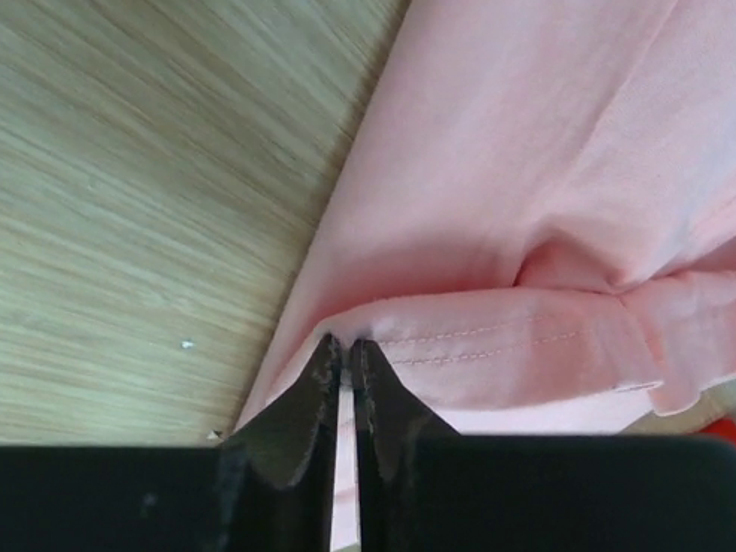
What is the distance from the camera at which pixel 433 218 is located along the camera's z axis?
15.8 cm

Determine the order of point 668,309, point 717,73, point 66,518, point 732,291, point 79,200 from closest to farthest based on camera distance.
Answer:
1. point 66,518
2. point 79,200
3. point 717,73
4. point 668,309
5. point 732,291

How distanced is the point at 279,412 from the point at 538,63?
0.097 m

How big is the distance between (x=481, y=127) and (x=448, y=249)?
0.041 metres

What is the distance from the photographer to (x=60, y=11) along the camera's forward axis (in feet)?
0.309

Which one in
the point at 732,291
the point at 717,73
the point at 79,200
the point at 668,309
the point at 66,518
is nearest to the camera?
the point at 66,518

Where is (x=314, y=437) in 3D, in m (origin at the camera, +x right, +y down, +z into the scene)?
(-0.008, 0.023, 0.082)

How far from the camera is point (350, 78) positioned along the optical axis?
125mm

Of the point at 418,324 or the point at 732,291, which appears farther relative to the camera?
the point at 732,291

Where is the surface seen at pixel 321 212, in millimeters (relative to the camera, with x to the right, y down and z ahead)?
(-12, -16, 151)

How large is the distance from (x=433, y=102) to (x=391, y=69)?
13mm

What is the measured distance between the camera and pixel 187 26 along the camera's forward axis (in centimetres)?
10.4

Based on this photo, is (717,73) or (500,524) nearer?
(500,524)

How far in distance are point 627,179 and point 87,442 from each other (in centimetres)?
18.6

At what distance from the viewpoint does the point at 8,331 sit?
0.458 feet

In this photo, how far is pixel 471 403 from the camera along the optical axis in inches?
6.62

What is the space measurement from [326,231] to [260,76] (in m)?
0.047

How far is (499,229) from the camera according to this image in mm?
171

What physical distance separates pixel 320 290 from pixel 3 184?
79 mm

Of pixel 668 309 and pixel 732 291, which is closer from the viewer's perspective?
pixel 668 309

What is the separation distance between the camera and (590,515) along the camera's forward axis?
3.2cm

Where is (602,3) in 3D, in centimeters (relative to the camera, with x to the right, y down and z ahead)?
(5.1, -6.0, 12.7)

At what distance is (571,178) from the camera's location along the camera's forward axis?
0.537 ft
